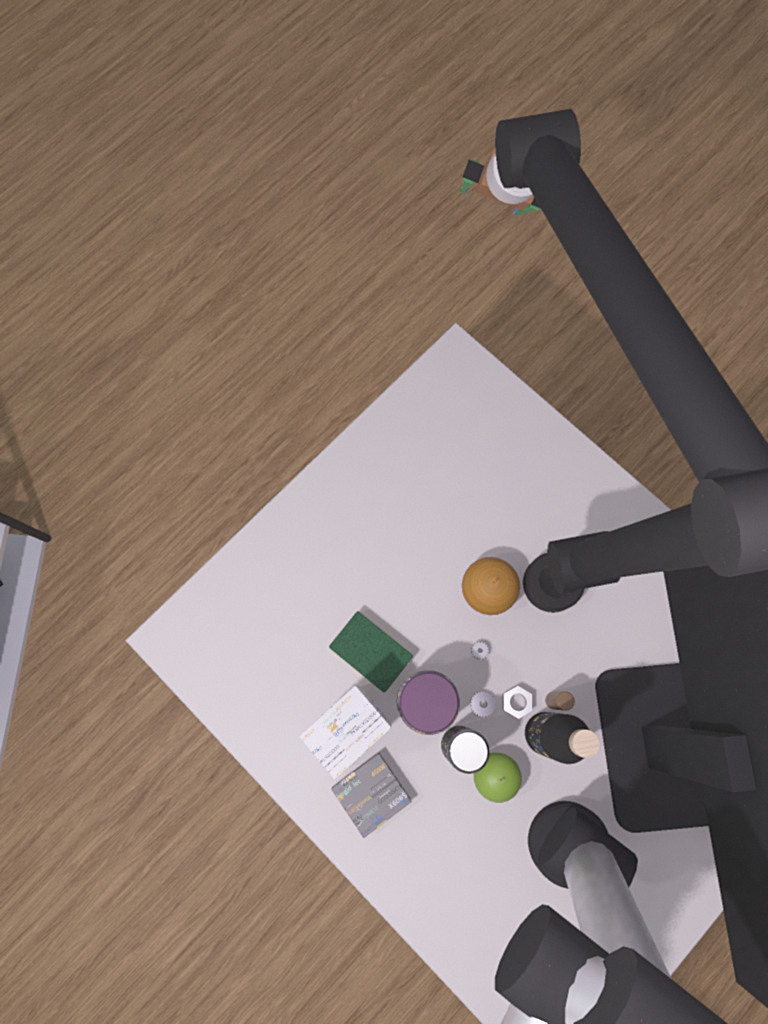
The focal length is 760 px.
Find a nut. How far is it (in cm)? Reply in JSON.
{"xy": [526, 698], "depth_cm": 107.3}
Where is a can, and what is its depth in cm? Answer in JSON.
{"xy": [465, 749], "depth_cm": 94.9}
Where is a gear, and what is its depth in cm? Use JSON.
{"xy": [488, 707], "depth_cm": 108.1}
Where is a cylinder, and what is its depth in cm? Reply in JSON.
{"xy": [560, 700], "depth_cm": 101.8}
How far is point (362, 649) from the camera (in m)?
1.083
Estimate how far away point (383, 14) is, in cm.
212.0
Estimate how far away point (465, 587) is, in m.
1.076
